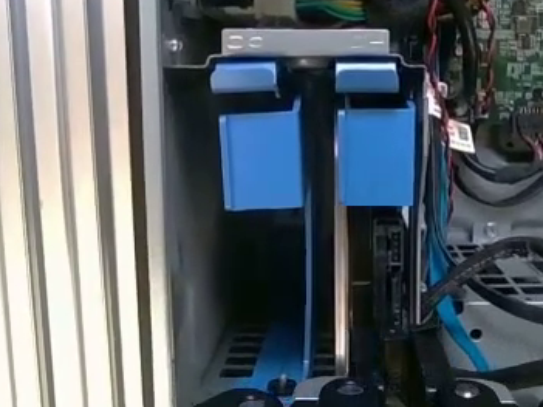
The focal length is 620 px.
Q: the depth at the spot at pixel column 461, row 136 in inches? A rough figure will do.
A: The depth is 10 inches.
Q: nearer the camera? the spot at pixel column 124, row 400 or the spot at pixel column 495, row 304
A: The spot at pixel column 495, row 304, by the look of it.
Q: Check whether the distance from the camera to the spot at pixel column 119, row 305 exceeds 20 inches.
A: no
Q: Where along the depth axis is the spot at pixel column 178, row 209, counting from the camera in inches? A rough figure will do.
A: Approximately 7 inches.
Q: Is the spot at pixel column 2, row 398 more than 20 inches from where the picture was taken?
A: no
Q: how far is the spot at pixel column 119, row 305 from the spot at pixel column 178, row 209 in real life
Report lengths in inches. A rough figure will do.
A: 7 inches or so.
